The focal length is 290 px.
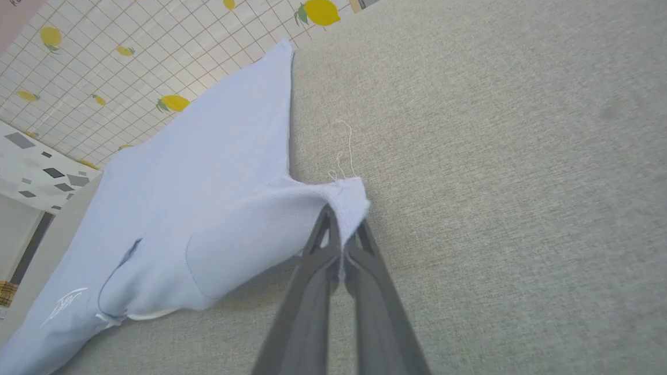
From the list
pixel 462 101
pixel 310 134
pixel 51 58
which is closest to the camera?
pixel 462 101

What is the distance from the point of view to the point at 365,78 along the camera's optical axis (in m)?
0.271

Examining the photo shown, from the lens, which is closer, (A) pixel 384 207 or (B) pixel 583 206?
(B) pixel 583 206

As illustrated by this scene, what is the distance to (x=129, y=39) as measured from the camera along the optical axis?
31.17 inches

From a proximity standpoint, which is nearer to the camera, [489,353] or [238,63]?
[489,353]

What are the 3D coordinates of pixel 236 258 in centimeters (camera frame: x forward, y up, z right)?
(17.3, -4.3, -5.8)

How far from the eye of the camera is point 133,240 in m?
0.299

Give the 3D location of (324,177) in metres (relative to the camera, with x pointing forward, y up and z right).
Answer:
(0.229, 0.008, -0.007)

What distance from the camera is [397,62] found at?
0.263 meters

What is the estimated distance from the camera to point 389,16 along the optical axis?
311 millimetres

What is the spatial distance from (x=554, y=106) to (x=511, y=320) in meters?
0.137

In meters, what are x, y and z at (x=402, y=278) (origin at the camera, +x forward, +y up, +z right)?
(0.172, -0.055, 0.042)

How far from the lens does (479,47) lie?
230mm

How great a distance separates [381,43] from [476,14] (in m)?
0.089

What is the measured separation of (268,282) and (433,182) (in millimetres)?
134

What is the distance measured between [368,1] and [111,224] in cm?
93.7

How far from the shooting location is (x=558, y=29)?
0.678 feet

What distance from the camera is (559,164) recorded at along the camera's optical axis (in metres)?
0.162

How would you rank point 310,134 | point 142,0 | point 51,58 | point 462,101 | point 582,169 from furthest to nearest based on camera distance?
point 51,58, point 142,0, point 310,134, point 462,101, point 582,169

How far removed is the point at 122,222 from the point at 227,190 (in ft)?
0.618

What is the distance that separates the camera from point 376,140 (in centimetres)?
22.8

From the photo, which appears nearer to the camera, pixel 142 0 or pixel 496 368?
pixel 496 368

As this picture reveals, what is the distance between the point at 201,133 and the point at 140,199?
0.110 m
